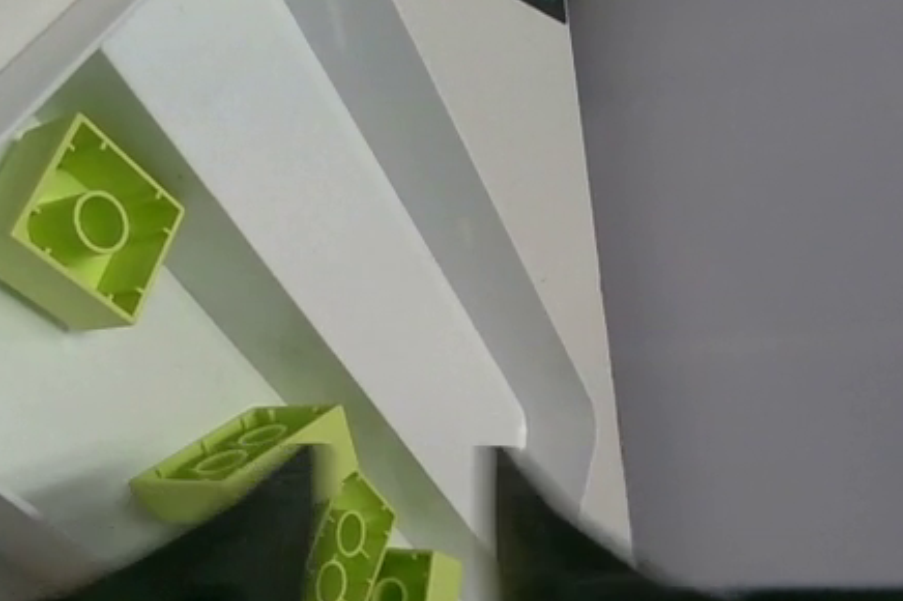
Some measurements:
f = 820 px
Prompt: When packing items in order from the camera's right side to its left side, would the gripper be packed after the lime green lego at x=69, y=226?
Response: no

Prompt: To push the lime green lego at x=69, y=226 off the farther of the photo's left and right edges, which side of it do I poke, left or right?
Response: left

